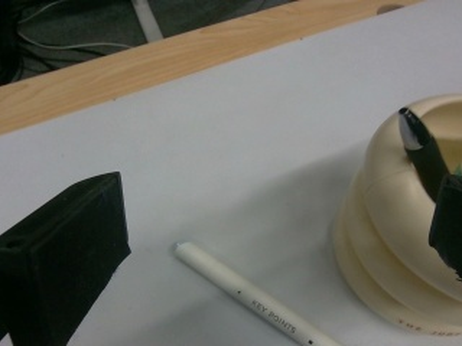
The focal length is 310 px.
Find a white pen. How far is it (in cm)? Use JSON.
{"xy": [253, 299], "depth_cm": 18.2}
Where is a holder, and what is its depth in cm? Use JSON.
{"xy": [404, 238], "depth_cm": 12.2}
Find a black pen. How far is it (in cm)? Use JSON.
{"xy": [422, 154], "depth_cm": 11.8}
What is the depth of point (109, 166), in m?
0.25
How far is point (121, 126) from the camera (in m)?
0.27
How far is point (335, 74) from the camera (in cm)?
30.2
